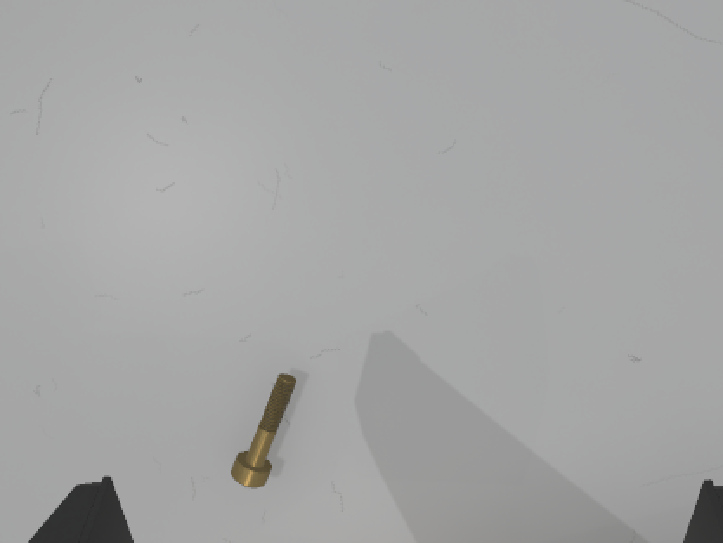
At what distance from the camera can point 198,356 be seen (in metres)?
0.211

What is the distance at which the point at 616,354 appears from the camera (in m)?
0.197

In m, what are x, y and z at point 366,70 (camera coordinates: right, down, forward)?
(0.001, -0.047, 0.192)

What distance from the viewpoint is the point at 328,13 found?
191mm

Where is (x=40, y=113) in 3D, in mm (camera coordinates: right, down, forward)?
(-79, -39, 205)

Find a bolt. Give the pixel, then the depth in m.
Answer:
(255, 457), 0.206 m

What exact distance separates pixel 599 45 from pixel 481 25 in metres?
0.027

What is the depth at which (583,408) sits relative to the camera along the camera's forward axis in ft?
0.658

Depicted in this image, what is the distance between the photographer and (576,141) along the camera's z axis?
0.189m

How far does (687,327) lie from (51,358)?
161mm

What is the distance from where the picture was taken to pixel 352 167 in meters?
0.197

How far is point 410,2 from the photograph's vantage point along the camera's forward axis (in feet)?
0.618

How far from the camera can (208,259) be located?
206 millimetres
